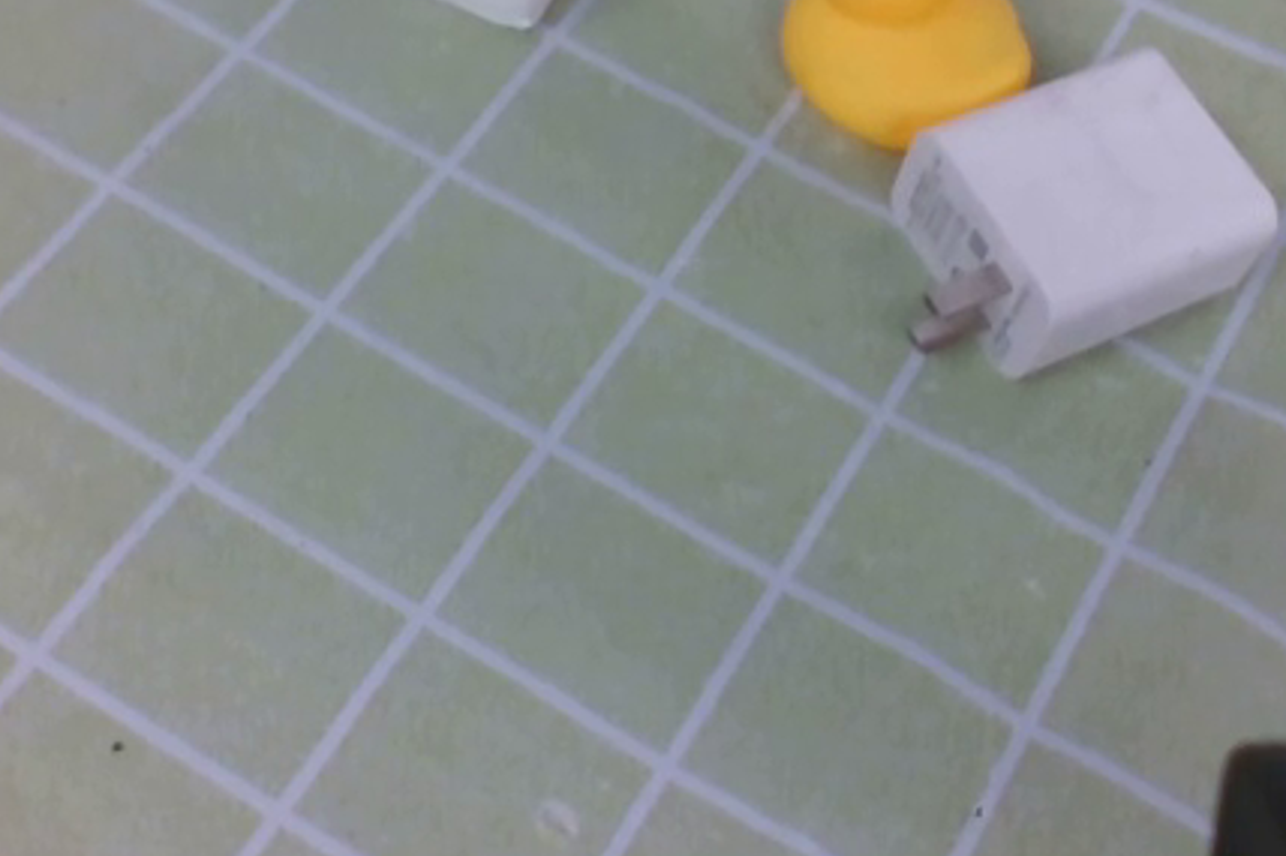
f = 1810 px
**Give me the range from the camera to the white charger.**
0.343 m

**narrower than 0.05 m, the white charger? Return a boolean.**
false

